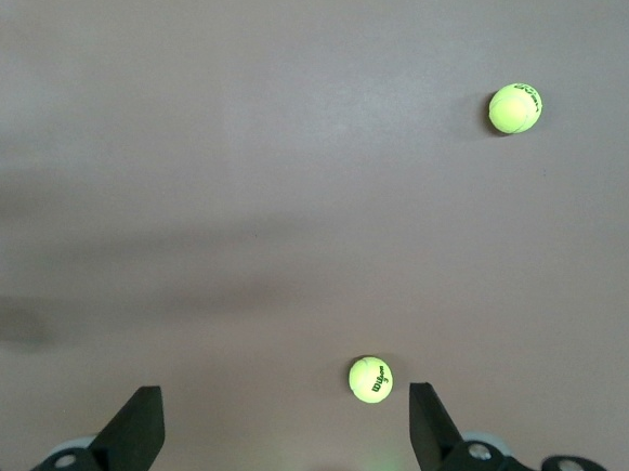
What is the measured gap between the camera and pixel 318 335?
2.243ft

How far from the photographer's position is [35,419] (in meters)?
0.71

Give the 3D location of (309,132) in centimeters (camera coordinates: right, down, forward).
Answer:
(-0.8, -15.2, 62.2)

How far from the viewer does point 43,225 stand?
2.119ft

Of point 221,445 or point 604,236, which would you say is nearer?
point 604,236

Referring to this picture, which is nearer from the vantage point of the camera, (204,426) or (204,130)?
(204,130)

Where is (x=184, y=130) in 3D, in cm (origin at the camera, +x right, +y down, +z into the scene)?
(-19.2, -15.6, 62.0)

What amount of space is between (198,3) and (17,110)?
311 millimetres

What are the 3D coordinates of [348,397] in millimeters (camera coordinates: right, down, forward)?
(57, 275, 706)

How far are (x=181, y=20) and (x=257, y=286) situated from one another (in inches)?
15.97

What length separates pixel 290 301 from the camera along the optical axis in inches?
26.47

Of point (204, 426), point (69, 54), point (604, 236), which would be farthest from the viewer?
point (204, 426)

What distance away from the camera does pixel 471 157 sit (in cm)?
63.0

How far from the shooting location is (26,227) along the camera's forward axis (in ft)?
2.12

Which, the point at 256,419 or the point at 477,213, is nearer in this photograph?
the point at 477,213

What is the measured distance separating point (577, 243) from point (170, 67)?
67.5 centimetres

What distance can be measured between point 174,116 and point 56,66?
18.1 cm

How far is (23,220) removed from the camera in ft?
2.11

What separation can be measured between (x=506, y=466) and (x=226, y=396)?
0.67 meters

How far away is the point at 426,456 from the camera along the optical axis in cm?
12.5

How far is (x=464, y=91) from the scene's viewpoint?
0.61m

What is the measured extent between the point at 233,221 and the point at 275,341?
208 millimetres

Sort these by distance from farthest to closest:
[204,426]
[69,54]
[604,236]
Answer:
1. [204,426]
2. [604,236]
3. [69,54]
